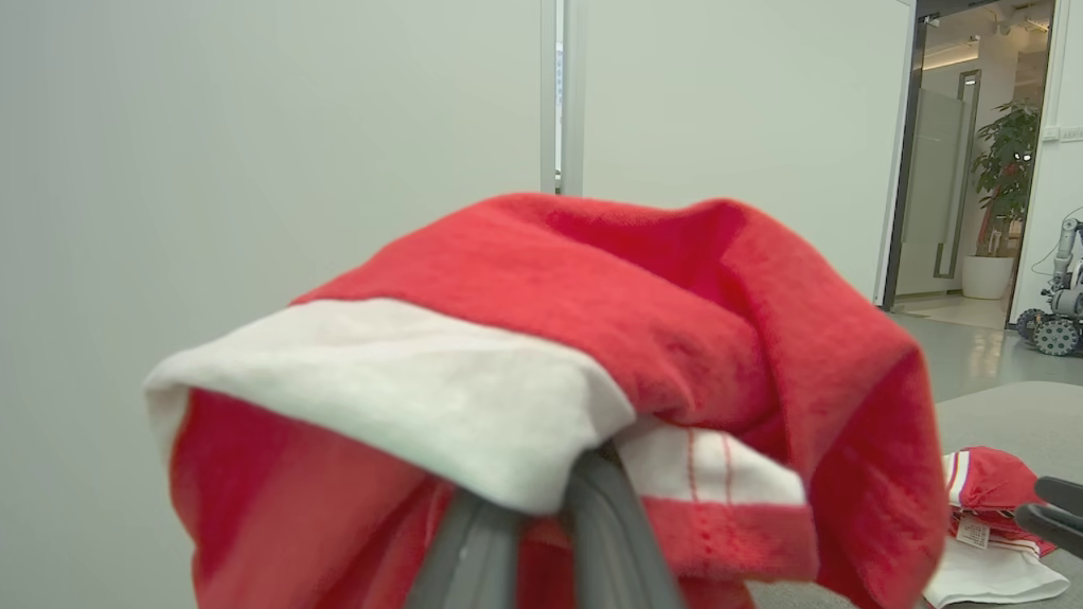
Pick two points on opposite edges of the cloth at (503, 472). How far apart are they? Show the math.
Actual size ≈ 15.5 cm
Opposite edges: (170, 474), (941, 471)
Size in pixels = √((941 - 170)² + (474 - 471)²) = 771 px
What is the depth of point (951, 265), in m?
4.481
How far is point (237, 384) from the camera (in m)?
0.082
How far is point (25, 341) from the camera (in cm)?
58.5
